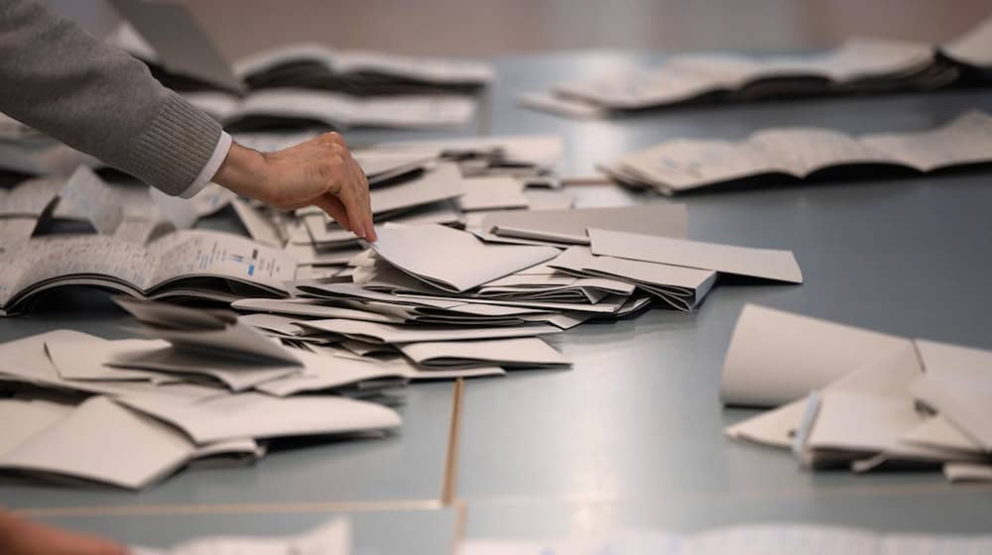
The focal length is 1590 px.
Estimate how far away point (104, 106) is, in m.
1.46
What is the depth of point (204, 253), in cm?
161.3
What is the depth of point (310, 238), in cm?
174.1
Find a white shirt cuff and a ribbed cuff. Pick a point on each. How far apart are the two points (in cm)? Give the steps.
White shirt cuff: at (209, 166), depth ≈ 150.6 cm
Ribbed cuff: at (175, 147), depth ≈ 149.0 cm
Gap across the image ≈ 3.4 cm
Depth gap = 150.6 - 149.0 = 1.6 cm
Straight-line distance = √(gap across the image² + depth gap²) = √(3.4² + 1.6²) = 3.8 cm
